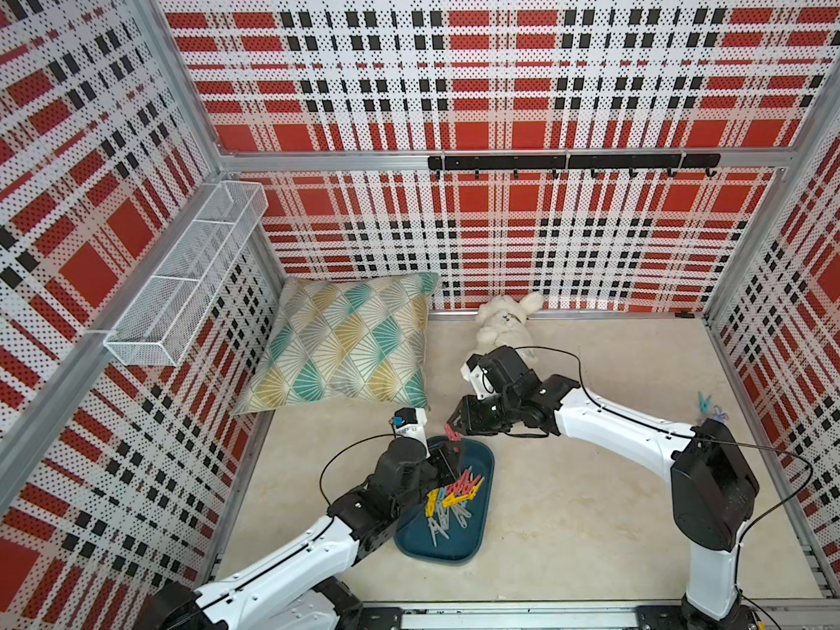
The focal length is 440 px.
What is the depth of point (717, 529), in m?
0.483
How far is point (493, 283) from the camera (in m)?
1.233
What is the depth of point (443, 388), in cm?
109.0
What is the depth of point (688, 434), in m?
0.513
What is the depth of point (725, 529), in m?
0.485
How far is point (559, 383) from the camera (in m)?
0.656
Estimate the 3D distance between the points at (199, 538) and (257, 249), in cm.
64.7
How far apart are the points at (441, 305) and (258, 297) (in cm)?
47.6
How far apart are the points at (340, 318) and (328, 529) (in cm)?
54.4
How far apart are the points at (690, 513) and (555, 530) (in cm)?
41.4
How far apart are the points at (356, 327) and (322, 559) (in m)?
0.559
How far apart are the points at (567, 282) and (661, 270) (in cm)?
25.0
